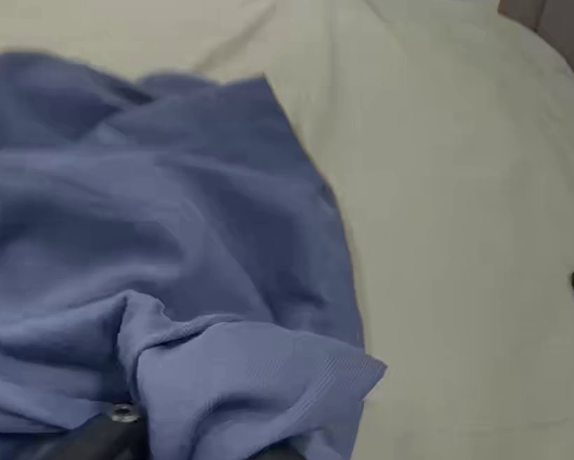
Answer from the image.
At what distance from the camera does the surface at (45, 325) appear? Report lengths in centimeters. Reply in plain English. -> The distance between the camera and the surface at (45, 325) comes out to 10.1 cm.
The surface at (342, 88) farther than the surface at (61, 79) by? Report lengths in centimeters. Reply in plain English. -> Along the optical axis, the surface at (342, 88) is offset behind the surface at (61, 79) by 13.8 cm.
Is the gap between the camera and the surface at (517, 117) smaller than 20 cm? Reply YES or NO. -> NO.
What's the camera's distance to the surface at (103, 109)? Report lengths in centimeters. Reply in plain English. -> The surface at (103, 109) appears at a camera distance of 18.8 cm.
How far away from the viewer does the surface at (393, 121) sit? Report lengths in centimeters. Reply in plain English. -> The depth of the surface at (393, 121) is 29.7 cm.
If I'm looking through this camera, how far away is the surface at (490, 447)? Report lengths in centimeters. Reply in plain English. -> The estimated depth of the surface at (490, 447) from the camera is 14.8 cm.
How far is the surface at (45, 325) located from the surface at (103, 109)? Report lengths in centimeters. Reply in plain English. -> The direct distance between the surface at (45, 325) and the surface at (103, 109) works out to 13.2 cm.
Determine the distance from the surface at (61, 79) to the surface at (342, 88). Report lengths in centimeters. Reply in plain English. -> The distance separating the surface at (61, 79) and the surface at (342, 88) is roughly 21.9 cm.
